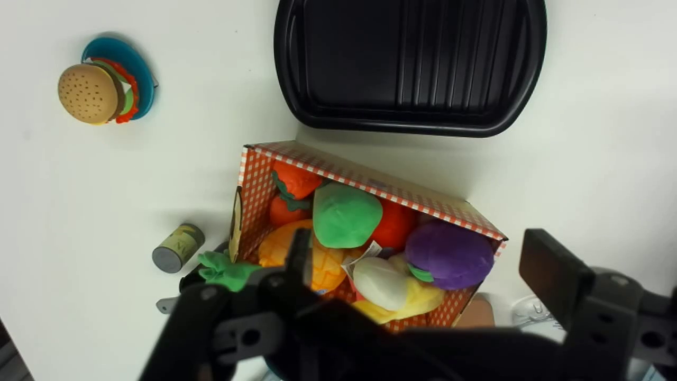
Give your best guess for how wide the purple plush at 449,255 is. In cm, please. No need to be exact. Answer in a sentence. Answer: Edge to edge, the purple plush at 449,255 spans 8 centimetres.
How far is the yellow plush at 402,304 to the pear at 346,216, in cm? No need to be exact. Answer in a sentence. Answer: The segment joining the yellow plush at 402,304 and the pear at 346,216 has a length of 11 centimetres.
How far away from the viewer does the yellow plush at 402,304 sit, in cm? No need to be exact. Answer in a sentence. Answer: The distance between the lens and the yellow plush at 402,304 is 39 centimetres.
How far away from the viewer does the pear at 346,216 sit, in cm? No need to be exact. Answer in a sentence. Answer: In this image, the depth of the pear at 346,216 is roughly 35 centimetres.
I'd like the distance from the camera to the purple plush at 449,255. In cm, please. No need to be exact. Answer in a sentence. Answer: The estimated depth of the purple plush at 449,255 from the camera is 36 centimetres.
